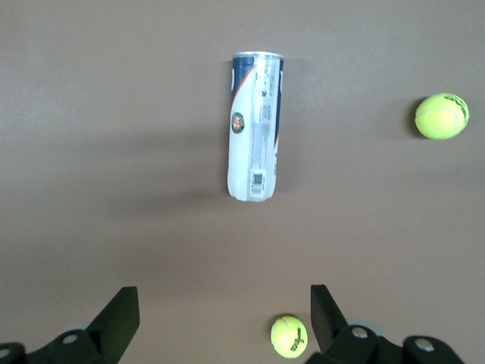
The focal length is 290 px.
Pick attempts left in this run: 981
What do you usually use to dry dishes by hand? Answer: A dish towel
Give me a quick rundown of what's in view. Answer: A slim white and blue can lies on a plain grey-brown surface, with one tennis ball off to the right and another near the bottom. Two black gripper fingers reach in from the bottom corners.
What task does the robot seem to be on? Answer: Probably picking up a tennis ball
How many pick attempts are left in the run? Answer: There are 981 pick attempts left.
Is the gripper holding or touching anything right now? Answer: No, the fingers are open and nothing appears to be held.
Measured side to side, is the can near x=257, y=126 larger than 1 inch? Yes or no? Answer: yes
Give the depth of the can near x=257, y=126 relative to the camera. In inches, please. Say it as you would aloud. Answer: sixteen inches
